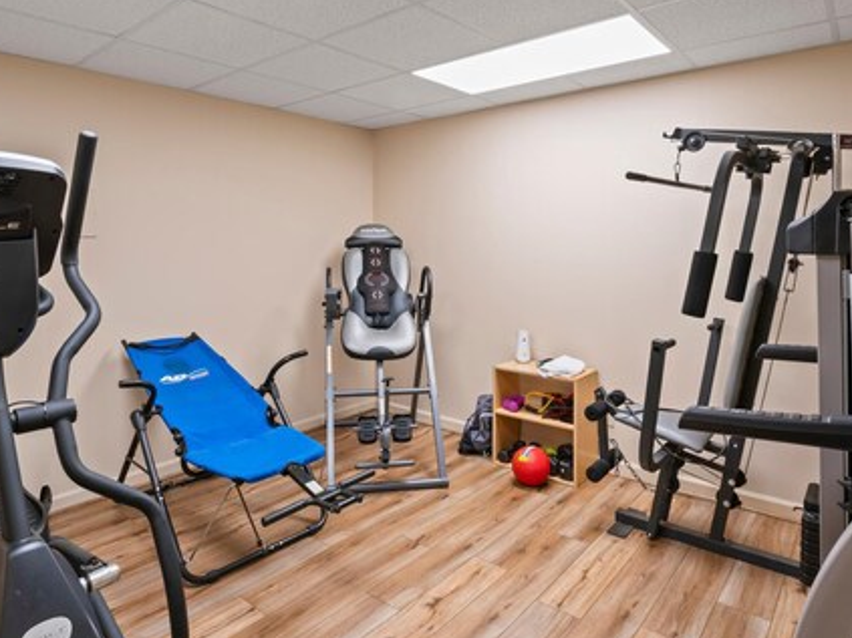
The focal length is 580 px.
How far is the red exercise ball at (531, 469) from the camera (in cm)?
335.7
